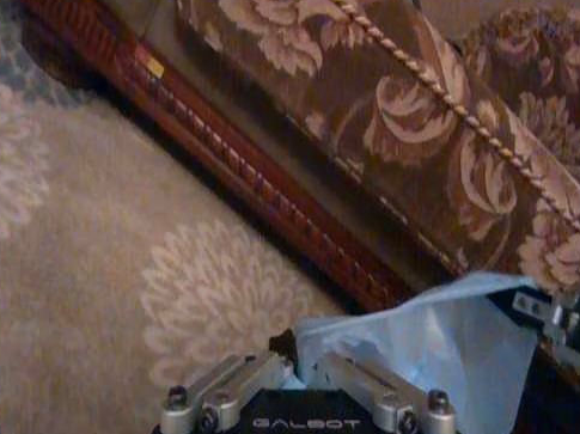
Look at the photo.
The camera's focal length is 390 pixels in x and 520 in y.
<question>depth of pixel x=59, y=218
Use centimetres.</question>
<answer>57.3 centimetres</answer>
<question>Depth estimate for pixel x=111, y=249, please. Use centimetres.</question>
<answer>60.7 centimetres</answer>
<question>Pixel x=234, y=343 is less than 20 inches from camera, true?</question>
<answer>nope</answer>
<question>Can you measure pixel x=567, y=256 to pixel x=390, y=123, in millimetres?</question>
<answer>366 millimetres</answer>
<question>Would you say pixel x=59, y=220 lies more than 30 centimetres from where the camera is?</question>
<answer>yep</answer>
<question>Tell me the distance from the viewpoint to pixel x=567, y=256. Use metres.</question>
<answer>0.690 metres</answer>
